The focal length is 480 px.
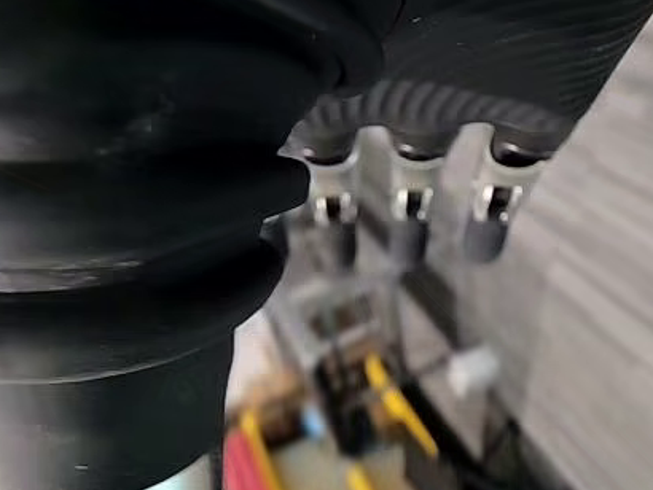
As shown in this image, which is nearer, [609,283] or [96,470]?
[96,470]

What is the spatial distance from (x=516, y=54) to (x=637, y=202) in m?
0.994

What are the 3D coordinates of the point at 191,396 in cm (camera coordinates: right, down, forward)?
(-2.2, 2.5, 7.6)

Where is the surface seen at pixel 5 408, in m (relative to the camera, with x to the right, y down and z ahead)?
(-0.043, 0.022, 0.063)

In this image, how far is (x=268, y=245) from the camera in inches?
3.03

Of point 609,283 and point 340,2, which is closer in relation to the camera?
point 340,2

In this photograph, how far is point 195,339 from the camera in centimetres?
6.5

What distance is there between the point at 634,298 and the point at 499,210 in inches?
40.54

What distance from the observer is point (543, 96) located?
0.089m

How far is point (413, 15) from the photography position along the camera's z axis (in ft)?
0.224

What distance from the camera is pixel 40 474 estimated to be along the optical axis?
0.069 m

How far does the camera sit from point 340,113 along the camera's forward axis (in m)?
0.098

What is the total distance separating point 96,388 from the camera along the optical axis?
0.065 m

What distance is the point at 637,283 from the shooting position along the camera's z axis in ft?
3.159

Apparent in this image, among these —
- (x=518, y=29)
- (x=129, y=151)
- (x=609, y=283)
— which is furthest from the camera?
(x=609, y=283)

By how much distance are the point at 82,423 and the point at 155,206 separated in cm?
3.7

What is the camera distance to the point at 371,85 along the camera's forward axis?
0.069 m

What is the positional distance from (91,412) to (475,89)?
0.260ft

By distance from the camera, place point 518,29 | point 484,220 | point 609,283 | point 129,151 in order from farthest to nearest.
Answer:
point 609,283 → point 484,220 → point 518,29 → point 129,151

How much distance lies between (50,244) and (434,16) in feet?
0.181

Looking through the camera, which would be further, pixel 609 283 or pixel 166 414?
pixel 609 283

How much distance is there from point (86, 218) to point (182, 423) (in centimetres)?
4.1

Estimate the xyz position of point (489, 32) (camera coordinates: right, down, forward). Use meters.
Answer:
(0.023, -0.030, 0.073)
